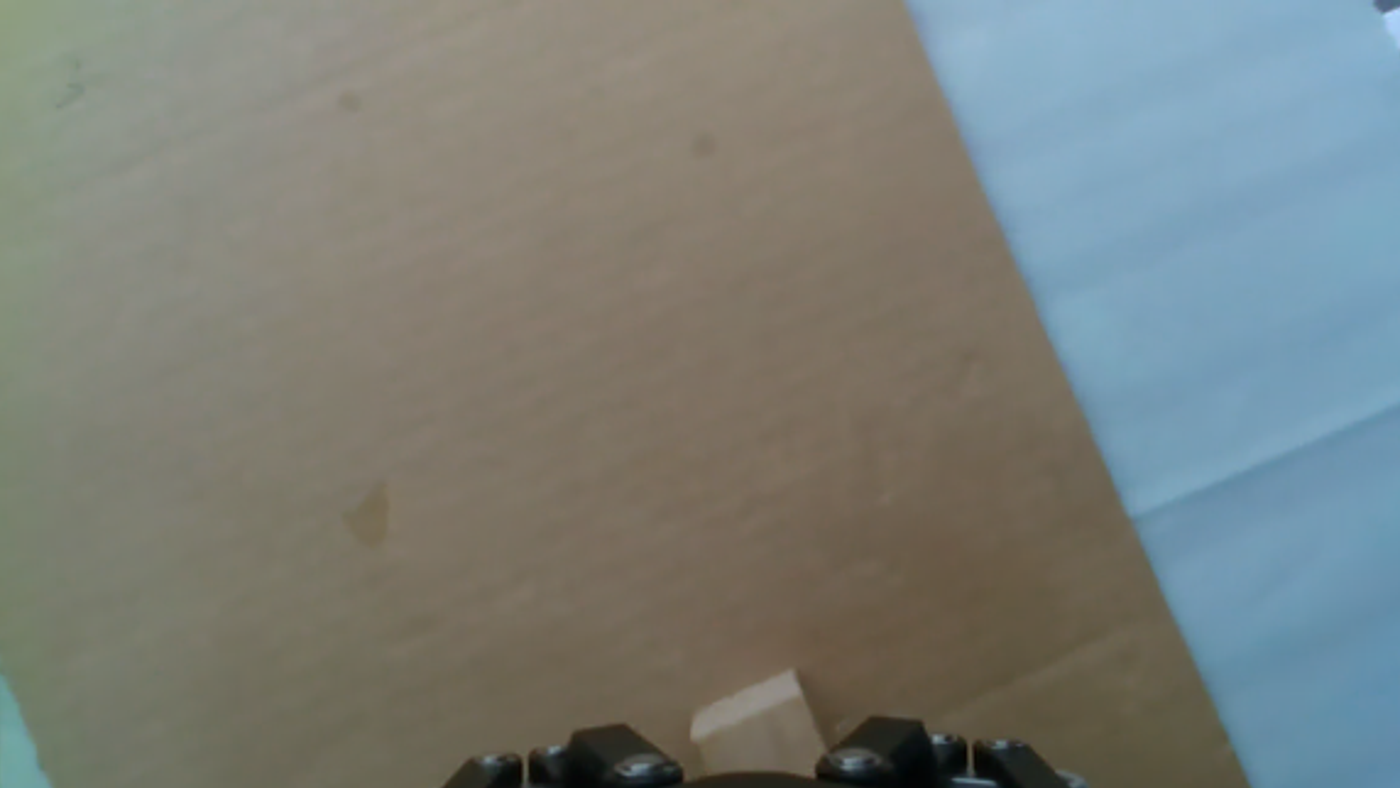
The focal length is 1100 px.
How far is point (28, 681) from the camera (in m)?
0.286
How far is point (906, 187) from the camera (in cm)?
30.1
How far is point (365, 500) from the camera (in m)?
0.291
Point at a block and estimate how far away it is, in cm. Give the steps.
Pixel: (752, 718)
Opposite edges: (701, 761), (812, 715)
Size in the image = sqrt((812 - 701)^2 + (761 - 715)^2) = 120 px
Actual size ≈ 2.9 cm
Distance = focal length * actual size / size in the image = 1100 * 2.9 / 120 = 26.6 cm
